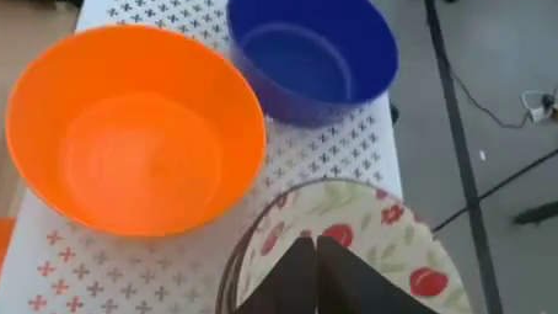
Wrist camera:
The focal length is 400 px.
Which is further into the scene, the orange bowl at pixel [137, 140] or the solid blue mini bowl at pixel [314, 48]?
the solid blue mini bowl
What width must the gripper clear to close on the orange bowl at pixel [137, 140], in cm?
11.8 centimeters
